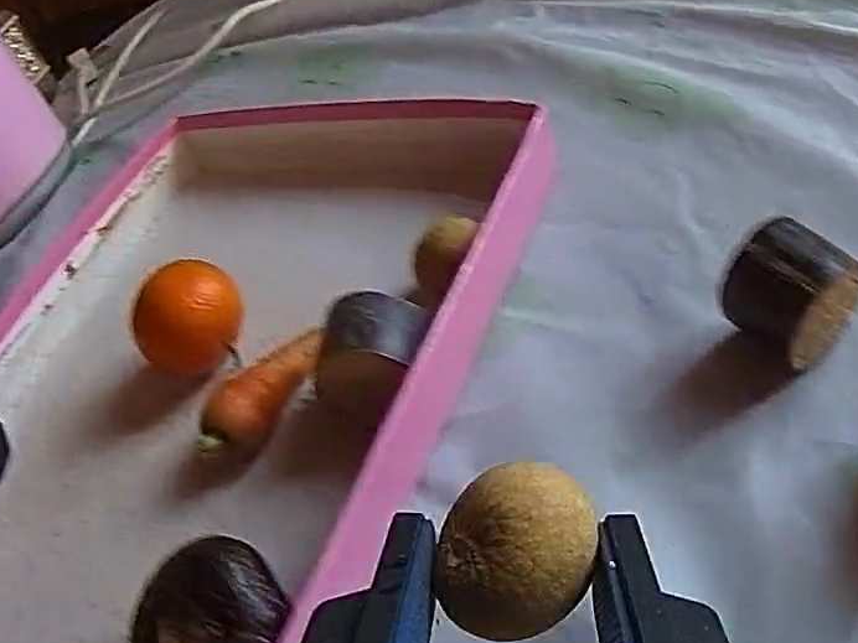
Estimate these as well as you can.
Input: If the robot pushed the small tan round fruit at (518, 535) sideways toward the dark fruit at (208, 620), would it push to the left or right, as seen by the camera?
Output: Left
Input: Which would be the incorrect pick if the instruction was 'take the one on the left in this view', the dark fruit at (208, 620) or the small tan round fruit at (518, 535)?
Output: The small tan round fruit
